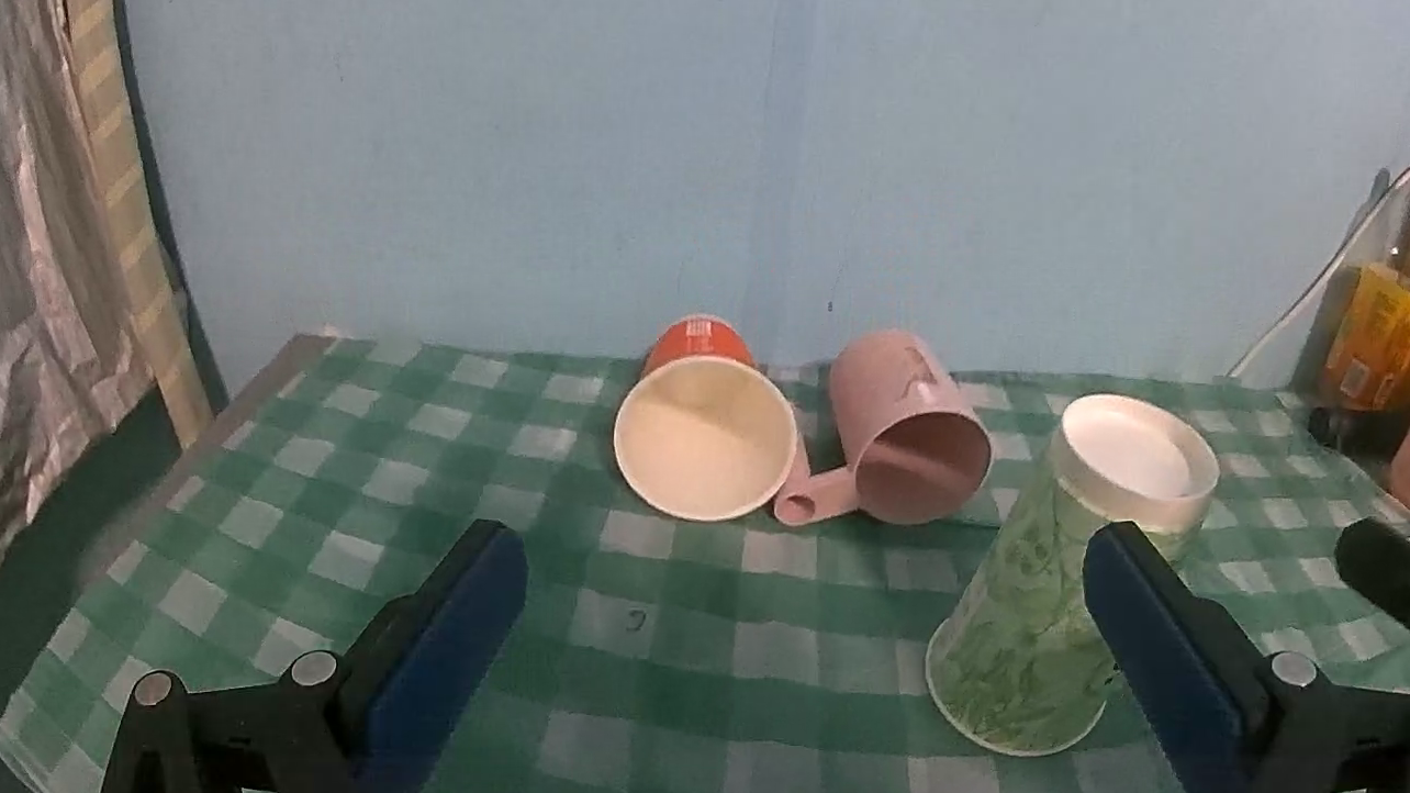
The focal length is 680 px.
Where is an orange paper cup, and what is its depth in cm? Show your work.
Location: (703, 434)
Edges: (626, 483), (767, 378)
Apparent size = sqrt((767 - 626)^2 + (483 - 378)^2) = 176 px
Physical size ≈ 8.8 cm
Depth = focal length * physical size / apparent size = 680 * 8.8 / 176 = 34.0 cm
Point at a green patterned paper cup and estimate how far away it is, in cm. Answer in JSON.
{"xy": [1038, 599], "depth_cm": 20.3}
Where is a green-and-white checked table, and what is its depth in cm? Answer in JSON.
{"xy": [697, 687], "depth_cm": 24.2}
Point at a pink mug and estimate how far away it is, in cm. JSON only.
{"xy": [906, 445], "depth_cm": 36.3}
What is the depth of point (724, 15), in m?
0.37
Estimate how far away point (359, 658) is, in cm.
6.2
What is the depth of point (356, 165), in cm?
38.2
